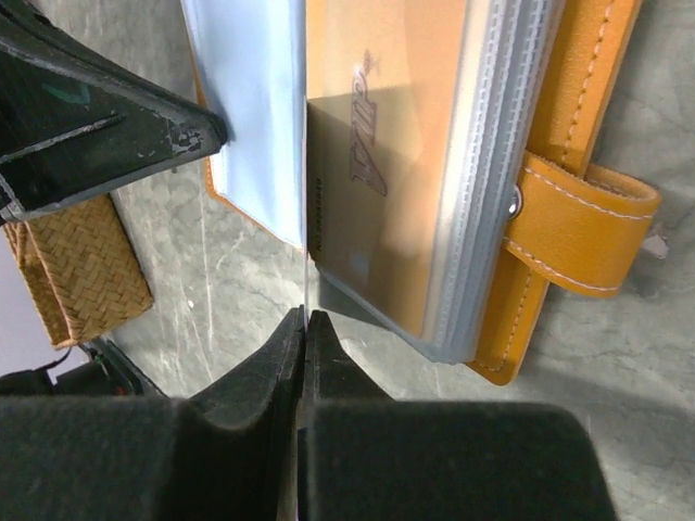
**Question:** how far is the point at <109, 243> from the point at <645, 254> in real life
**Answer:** approximately 34.8 cm

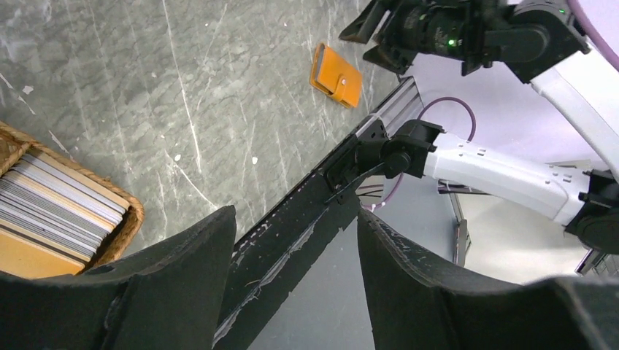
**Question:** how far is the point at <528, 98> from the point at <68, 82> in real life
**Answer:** approximately 74.3 cm

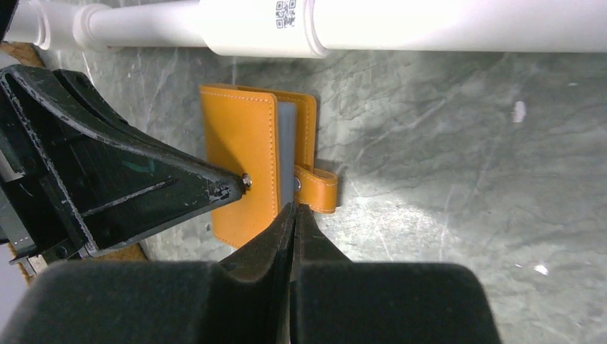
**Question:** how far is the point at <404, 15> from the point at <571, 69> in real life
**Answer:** approximately 6.2 cm

